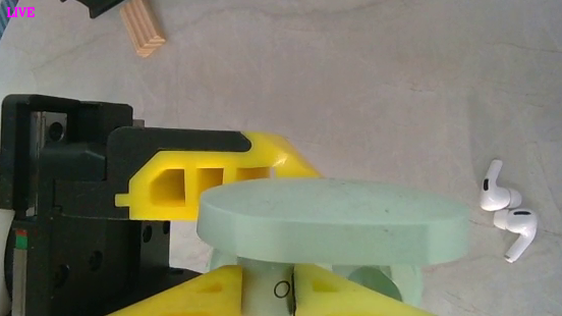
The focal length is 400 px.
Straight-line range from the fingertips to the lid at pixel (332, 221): 32 mm.
